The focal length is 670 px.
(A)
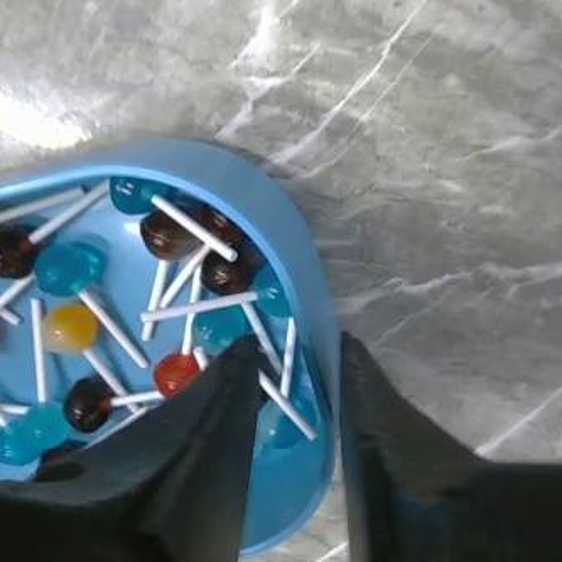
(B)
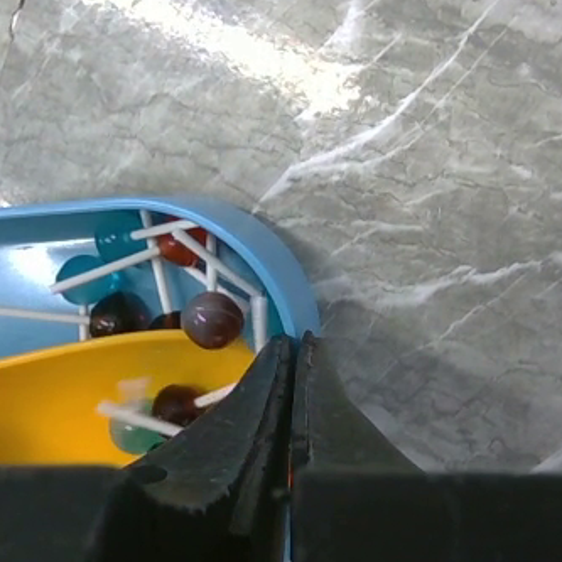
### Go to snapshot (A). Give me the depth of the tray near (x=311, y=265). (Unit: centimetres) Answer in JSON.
{"estimate_cm": 16.8}

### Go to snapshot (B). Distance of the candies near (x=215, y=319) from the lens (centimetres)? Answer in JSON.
{"estimate_cm": 16.6}

